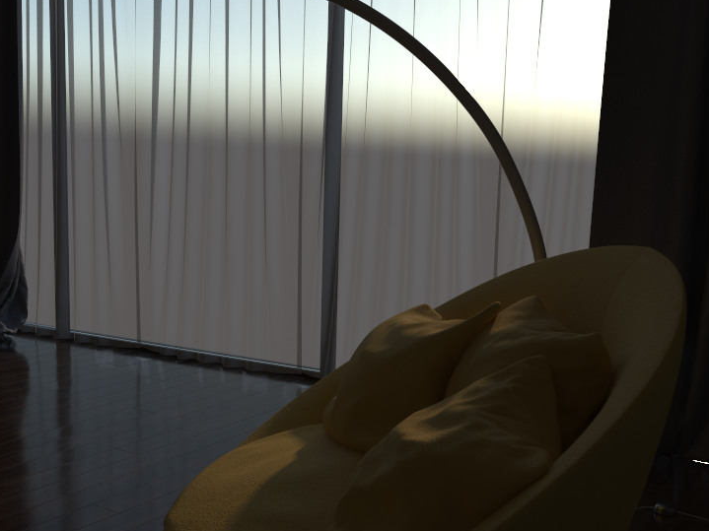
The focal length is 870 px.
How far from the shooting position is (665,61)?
10.7 feet

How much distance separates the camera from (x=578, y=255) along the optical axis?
234cm

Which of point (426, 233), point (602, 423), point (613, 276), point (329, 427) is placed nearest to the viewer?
point (602, 423)

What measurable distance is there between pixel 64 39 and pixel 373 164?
7.06 feet

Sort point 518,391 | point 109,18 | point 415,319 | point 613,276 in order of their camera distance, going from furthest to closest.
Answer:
point 109,18, point 415,319, point 613,276, point 518,391

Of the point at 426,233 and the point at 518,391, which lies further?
the point at 426,233

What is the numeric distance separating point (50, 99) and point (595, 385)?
14.5ft

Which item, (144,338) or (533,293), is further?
(144,338)

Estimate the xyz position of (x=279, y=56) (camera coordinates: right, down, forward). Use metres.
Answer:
(-0.37, -1.06, 4.53)

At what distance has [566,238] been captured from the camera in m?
3.89

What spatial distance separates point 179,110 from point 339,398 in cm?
302

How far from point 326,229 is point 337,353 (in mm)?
646

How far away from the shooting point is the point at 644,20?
10.8 ft

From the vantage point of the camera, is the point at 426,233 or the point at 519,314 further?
the point at 426,233

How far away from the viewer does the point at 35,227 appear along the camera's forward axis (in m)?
5.60

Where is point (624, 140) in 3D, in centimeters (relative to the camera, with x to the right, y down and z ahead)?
(107, -50, 335)

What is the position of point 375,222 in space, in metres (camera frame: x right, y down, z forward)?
(0.11, -0.22, 4.38)

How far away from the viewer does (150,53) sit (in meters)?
5.00

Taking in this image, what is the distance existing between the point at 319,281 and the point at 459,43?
54.7 inches

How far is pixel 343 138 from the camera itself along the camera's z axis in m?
4.45

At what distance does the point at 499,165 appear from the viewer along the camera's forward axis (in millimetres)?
3991

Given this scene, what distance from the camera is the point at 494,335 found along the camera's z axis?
2.02 meters

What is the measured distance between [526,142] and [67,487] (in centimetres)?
236
